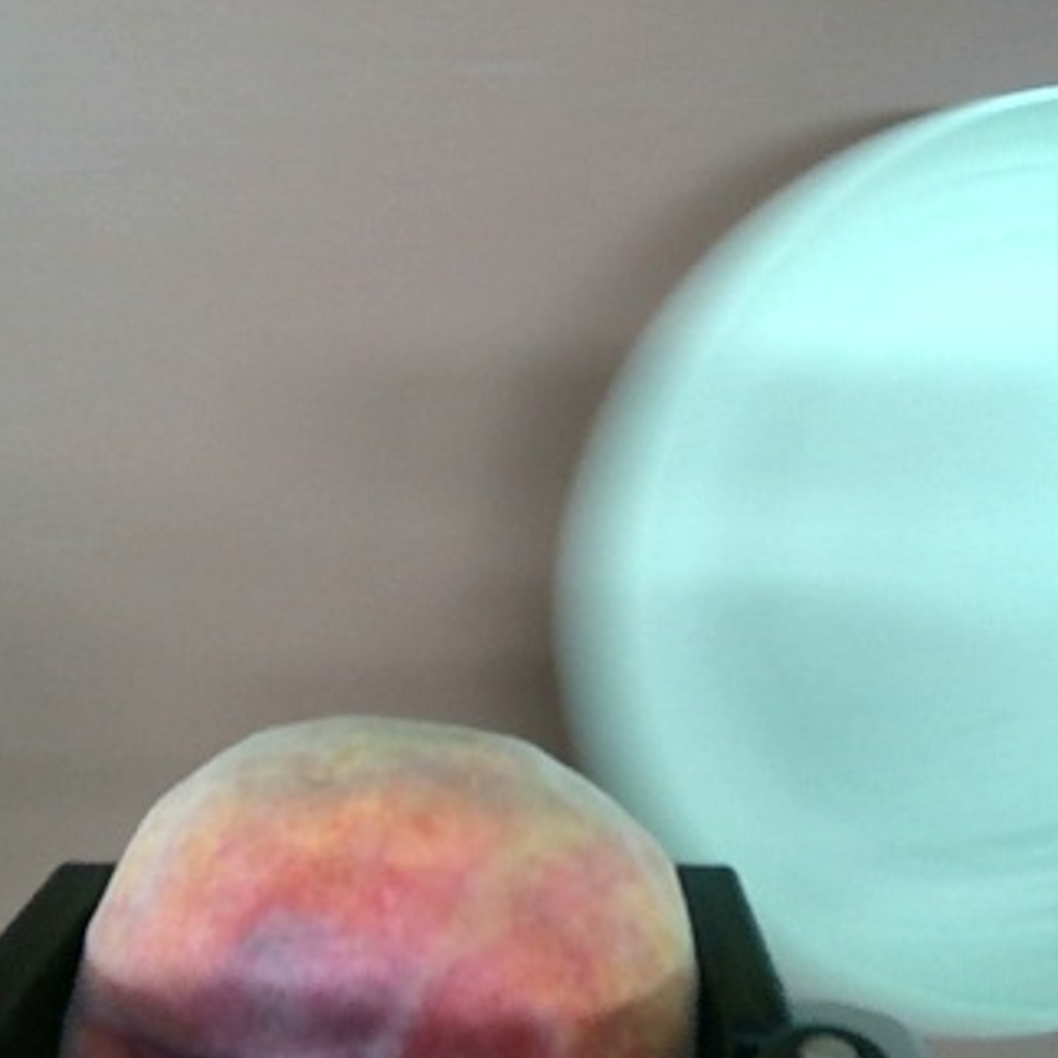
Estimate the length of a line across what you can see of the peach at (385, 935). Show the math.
Real size: about 6.2 cm
Opposite edges: (128, 846), (689, 1040)
Size in the image = sqrt((689 - 128)^2 + (1040 - 846)^2) = 594 px
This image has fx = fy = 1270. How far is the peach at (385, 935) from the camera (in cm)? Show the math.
Distance from the camera = focal length * real size / size in the image = 1270 * 6.2 / 594 = 13.3 cm
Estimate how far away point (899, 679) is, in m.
0.312
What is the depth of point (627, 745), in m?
0.298
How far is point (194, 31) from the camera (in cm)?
27.8
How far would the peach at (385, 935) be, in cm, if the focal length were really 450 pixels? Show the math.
Distance from the camera = focal length * real size / size in the image = 450 * 6.2 / 594 = 4.7 cm
